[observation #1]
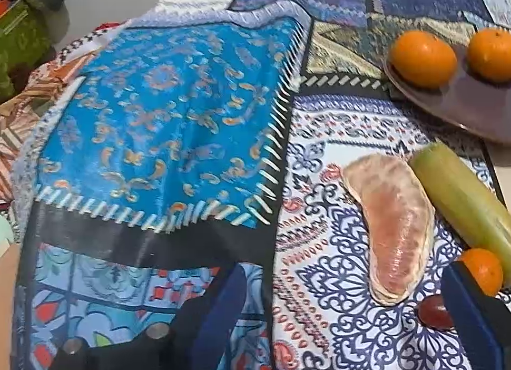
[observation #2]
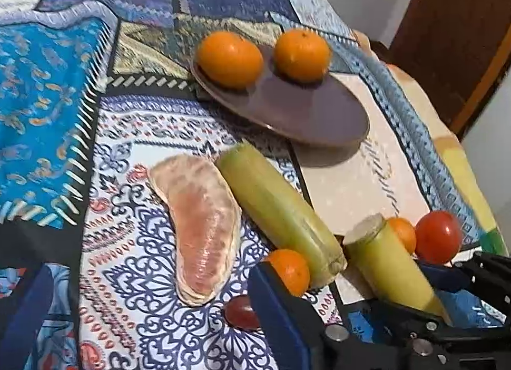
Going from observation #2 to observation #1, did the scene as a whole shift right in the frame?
yes
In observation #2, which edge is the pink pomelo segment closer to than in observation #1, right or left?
left
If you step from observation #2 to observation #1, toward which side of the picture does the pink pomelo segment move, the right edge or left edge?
right edge
